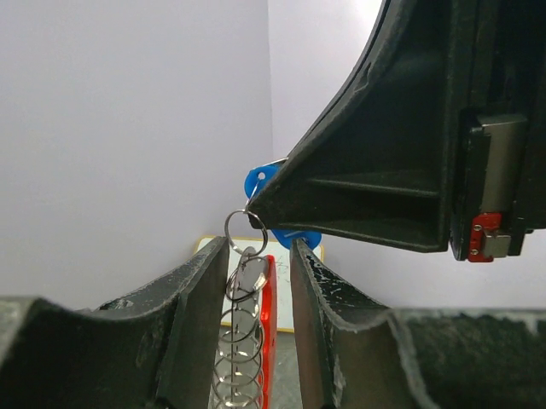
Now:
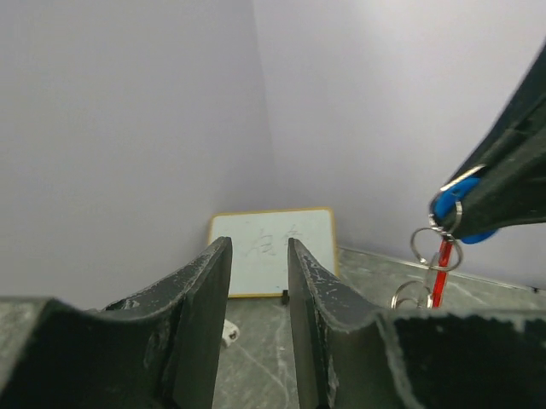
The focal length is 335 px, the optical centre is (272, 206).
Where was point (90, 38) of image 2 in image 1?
[101, 45]
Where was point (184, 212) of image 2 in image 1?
[170, 228]
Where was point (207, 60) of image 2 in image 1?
[215, 84]
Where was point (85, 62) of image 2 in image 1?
[91, 65]
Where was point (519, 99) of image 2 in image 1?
moved
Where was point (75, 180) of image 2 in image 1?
[59, 173]
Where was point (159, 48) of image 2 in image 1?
[168, 66]
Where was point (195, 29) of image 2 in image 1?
[206, 55]
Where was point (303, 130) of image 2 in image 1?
hidden
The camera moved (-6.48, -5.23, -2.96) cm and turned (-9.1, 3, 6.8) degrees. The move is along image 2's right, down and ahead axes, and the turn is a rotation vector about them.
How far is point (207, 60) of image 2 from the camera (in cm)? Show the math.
In image 1: (215, 84)
Lens distortion: small
Without the rotation = (215, 84) rotated by (9.1, -3, -6.8) degrees = (173, 27)
Parallax in x = 173 − 207 = -34 px
Pixels from centre = 173 − 272 = -99 px
Depth = (focal length × move right − pixels from centre × move ahead) ÷ parallax = (335 × (-6.48) − (-99) × (-2.96)) ÷ (-34) = (-2170.8 − 293.04) ÷ (-34) = -2463.84 ÷ (-34) = 72.5 cm
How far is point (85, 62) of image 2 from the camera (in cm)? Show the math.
In image 1: (91, 65)
Lens distortion: small
Without the rotation = (91, 65) rotated by (9.1, -3, -6.8) degrees = (31, 18)
Parallax in x = 31 − 85 = -54 px
Pixels from centre = 31 − 272 = -241 px
Depth = (focal length × move right − pixels from centre × move ahead) ÷ parallax = (335 × (-6.48) − (-241) × (-2.96)) ÷ (-54) = (-2170.8 − 713.36) ÷ (-54) = -2884.16 ÷ (-54) = 53.4 cm
